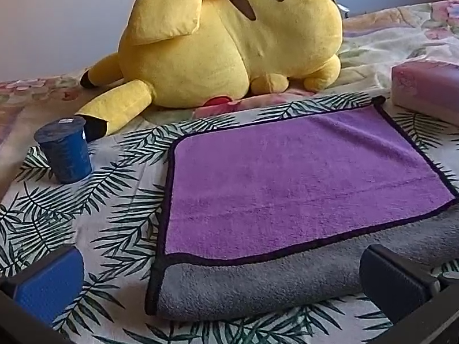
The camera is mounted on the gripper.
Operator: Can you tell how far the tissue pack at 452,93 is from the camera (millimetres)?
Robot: 483
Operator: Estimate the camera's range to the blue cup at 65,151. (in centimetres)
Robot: 50
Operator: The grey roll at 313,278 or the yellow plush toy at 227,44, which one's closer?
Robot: grey roll
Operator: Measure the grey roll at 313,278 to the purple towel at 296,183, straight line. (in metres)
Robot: 0.14
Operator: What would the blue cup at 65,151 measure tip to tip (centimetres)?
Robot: 8
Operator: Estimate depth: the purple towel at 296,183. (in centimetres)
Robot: 44
